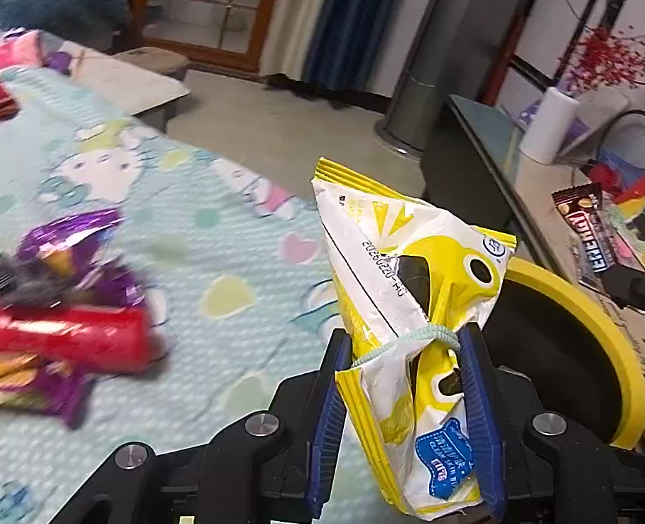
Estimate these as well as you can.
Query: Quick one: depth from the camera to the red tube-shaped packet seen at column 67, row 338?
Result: Approx. 18.4 cm.
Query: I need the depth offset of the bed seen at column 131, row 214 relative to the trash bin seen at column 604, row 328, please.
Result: Approx. -11.3 cm.
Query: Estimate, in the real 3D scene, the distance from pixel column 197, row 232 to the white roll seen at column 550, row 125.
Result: Approx. 99.1 cm.
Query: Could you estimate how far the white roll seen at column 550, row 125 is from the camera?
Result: Approx. 96.5 cm.
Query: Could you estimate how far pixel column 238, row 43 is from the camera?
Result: Approx. 220.7 cm.
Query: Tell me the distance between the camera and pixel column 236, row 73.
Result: Approx. 214.8 cm.
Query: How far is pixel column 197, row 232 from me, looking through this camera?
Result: Approx. 30.6 cm.
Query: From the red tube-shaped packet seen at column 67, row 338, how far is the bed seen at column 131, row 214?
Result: Approx. 13.7 cm.
